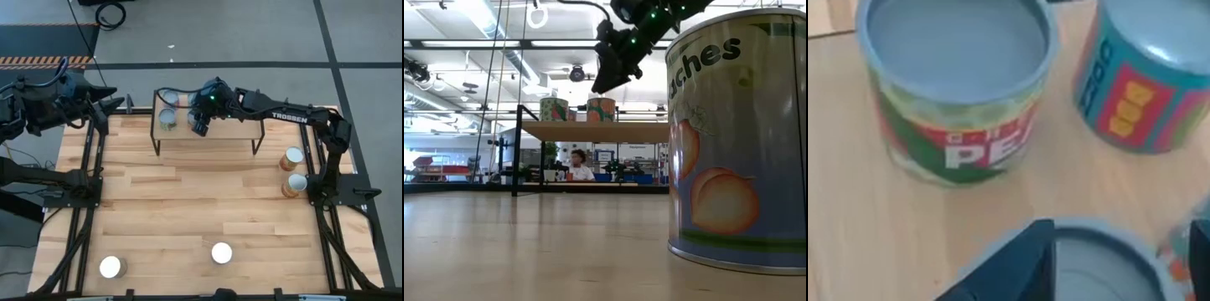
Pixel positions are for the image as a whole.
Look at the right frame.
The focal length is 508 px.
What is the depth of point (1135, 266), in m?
0.138
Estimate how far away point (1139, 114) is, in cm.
20.3
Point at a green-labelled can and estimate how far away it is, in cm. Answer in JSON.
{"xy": [956, 63], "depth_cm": 16.9}
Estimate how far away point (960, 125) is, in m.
0.161
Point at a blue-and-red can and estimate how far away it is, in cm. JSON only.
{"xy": [1164, 52], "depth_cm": 18.3}
